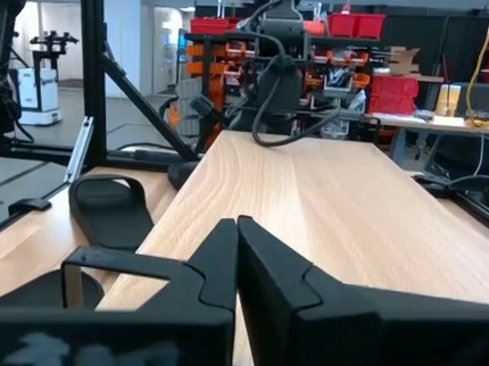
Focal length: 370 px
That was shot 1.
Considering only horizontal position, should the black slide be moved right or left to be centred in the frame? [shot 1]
Right.
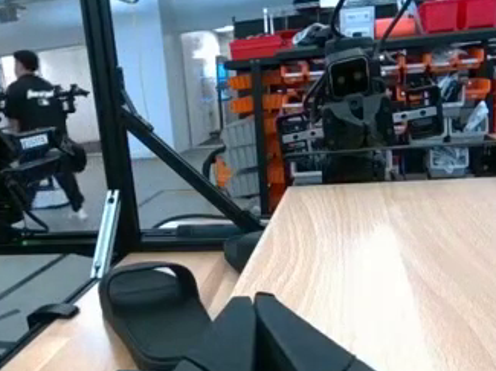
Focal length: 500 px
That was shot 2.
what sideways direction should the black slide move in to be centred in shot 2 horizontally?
Right.
